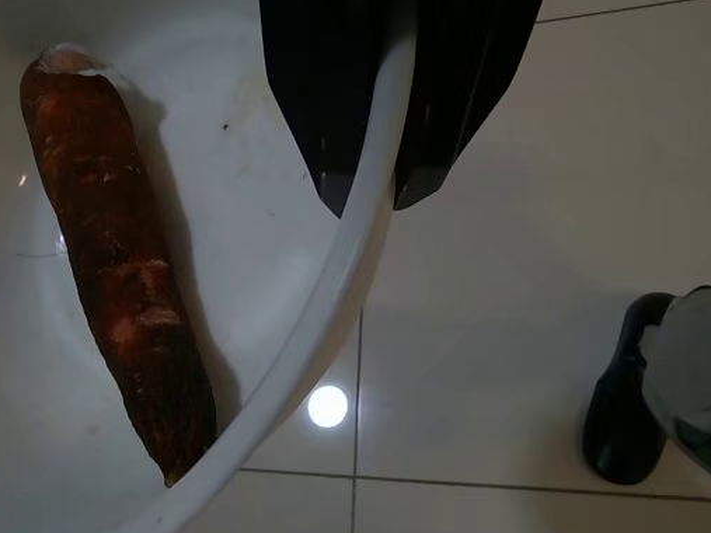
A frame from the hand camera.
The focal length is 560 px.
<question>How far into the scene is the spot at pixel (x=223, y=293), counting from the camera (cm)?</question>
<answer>Looks like 12.8 centimetres.</answer>
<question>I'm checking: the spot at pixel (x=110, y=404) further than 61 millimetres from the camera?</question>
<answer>yes</answer>
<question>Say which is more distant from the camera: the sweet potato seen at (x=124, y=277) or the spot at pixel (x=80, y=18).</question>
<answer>Looks like the spot at pixel (x=80, y=18).</answer>
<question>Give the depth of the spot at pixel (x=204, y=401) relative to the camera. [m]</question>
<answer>0.109 metres or so.</answer>
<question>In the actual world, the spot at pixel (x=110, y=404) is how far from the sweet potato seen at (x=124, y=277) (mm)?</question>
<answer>My estimate is 39 millimetres.</answer>
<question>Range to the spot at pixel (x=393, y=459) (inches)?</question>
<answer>23.3 inches or so.</answer>
